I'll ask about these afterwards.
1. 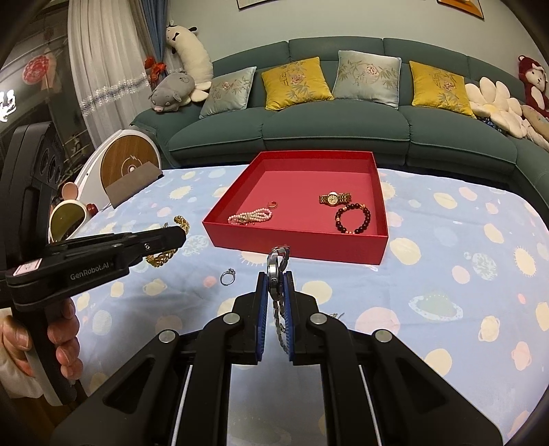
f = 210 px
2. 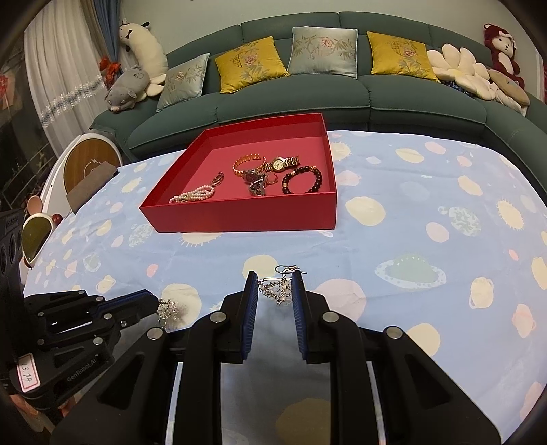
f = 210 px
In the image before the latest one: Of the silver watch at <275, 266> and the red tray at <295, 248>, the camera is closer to the silver watch.
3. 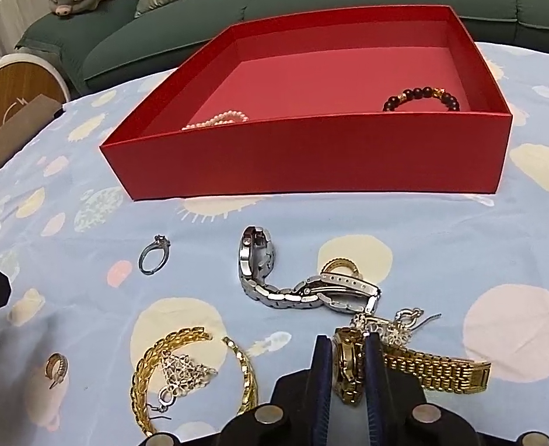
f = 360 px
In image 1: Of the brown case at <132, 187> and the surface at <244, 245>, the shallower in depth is the surface at <244, 245>.
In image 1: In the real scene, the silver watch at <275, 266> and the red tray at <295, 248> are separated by 13.9 cm, point to point.
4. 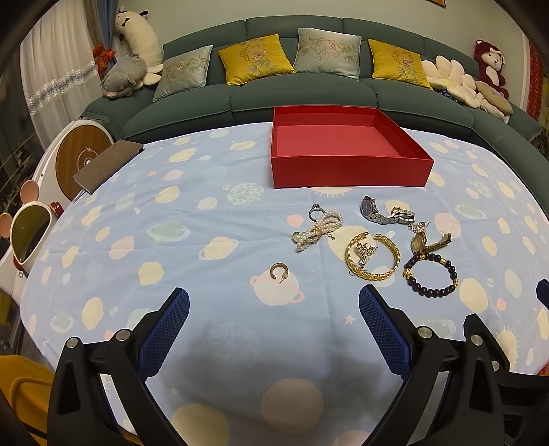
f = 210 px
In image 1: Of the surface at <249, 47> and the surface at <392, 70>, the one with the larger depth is the surface at <249, 47>.
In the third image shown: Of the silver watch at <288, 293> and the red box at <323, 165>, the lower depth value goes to the silver watch.
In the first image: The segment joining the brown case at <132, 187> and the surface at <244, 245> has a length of 53.3 cm.
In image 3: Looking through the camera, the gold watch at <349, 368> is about 11.9 cm away.
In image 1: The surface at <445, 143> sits 64.3 cm from the camera.
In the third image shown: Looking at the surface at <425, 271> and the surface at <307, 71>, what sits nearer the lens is the surface at <425, 271>.
